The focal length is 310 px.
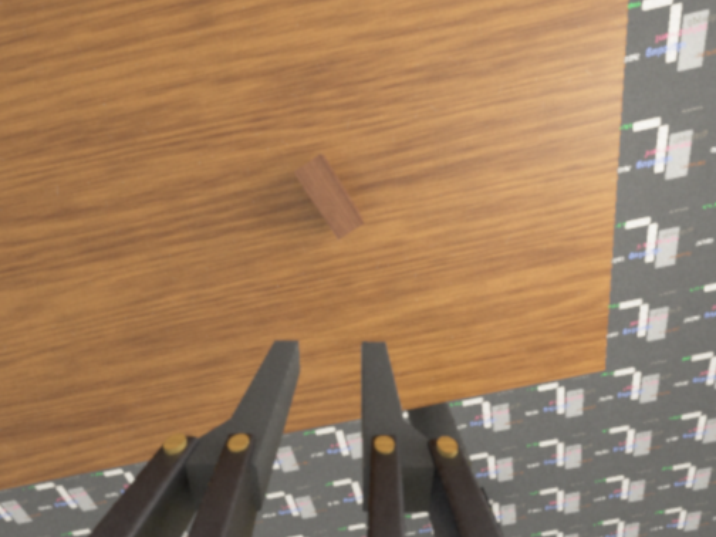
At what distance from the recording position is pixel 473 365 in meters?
0.484

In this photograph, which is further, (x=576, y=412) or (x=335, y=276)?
(x=576, y=412)

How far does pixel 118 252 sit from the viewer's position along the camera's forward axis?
1.332ft

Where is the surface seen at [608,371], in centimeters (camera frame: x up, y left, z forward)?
(-47.7, -116.0, 143.2)

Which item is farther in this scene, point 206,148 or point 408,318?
point 408,318

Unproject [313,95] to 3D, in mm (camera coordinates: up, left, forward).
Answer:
(196, 51, 354)

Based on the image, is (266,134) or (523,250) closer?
(266,134)

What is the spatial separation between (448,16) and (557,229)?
0.949ft

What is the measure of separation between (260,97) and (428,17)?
0.201m

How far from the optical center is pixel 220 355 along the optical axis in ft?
1.517

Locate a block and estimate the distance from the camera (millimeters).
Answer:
(330, 196), 338 millimeters

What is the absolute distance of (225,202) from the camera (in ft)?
1.278

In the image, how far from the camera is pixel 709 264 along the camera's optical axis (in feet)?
4.169

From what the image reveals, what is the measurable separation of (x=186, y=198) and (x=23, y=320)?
301 millimetres

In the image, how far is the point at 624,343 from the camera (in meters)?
1.383

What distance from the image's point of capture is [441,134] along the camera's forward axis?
372 millimetres

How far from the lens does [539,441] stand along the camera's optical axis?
1.560 m

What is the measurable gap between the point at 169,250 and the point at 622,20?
59.6cm
